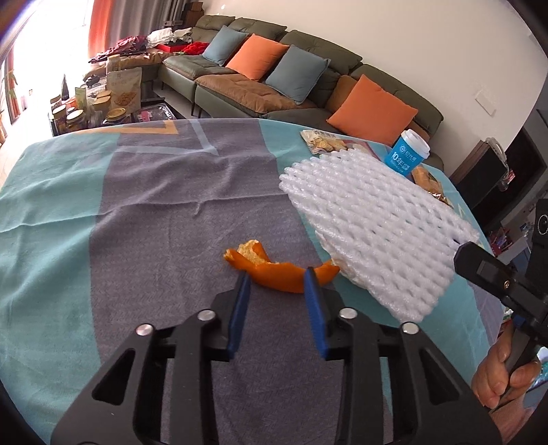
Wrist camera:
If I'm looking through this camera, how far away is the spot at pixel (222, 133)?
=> 209 millimetres
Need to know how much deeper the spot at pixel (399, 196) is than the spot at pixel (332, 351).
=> 35 millimetres
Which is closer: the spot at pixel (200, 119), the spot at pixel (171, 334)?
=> The spot at pixel (171, 334)
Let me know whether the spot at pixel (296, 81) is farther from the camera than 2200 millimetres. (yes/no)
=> No
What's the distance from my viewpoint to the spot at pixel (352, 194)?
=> 110 millimetres
